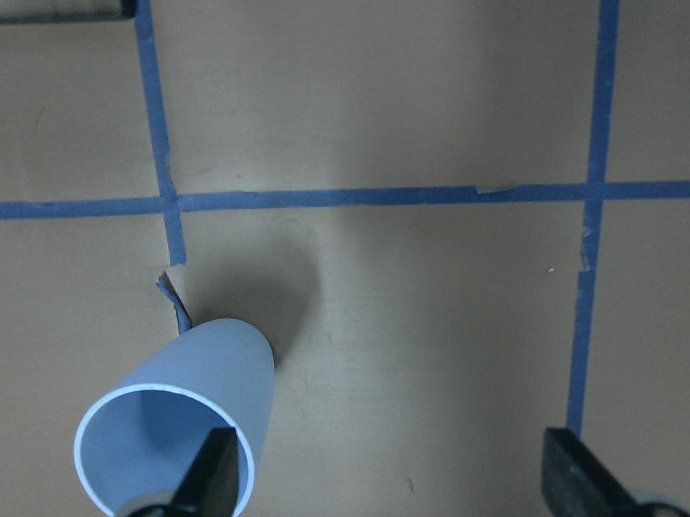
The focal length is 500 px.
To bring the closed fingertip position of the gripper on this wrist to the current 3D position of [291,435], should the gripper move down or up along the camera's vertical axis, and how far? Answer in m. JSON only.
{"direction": "down", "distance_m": 0.057}

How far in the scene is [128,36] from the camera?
0.872 ft

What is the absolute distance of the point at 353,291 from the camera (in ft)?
0.977

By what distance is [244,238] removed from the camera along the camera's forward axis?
0.960 feet

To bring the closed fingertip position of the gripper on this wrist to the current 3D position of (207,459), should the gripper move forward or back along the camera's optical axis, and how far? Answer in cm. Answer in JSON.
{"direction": "back", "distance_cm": 3.5}

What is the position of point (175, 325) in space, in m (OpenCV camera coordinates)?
(-0.107, 0.041, 0.310)

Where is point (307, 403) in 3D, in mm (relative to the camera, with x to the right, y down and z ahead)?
(-26, 91, 319)

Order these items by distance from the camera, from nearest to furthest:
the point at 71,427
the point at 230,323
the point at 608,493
the point at 608,493 < the point at 230,323 < the point at 71,427

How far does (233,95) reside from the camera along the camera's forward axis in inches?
10.68

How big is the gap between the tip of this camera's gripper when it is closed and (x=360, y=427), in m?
0.169

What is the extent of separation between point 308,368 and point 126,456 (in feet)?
0.367

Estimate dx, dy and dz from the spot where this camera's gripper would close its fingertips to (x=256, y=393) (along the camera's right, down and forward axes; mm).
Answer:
(-57, 8, 84)

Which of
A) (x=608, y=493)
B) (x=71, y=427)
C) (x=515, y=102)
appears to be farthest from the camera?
(x=71, y=427)

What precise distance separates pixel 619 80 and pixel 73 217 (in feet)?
1.023

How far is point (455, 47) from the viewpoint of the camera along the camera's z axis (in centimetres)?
25.9

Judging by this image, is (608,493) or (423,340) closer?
(608,493)

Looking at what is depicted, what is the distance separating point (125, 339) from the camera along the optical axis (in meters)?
0.314

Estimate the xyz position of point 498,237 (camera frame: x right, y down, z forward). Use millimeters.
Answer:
(86, -13, 284)

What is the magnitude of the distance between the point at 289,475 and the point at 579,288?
22.0 centimetres

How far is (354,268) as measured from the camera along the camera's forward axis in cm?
29.4

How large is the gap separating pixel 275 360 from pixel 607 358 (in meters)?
0.202

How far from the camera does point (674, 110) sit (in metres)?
0.262

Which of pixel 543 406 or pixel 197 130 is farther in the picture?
pixel 543 406

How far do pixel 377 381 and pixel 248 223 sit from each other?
0.126 meters

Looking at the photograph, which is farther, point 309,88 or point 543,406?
point 543,406

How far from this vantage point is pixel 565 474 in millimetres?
129

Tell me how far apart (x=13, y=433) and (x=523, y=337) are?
341mm
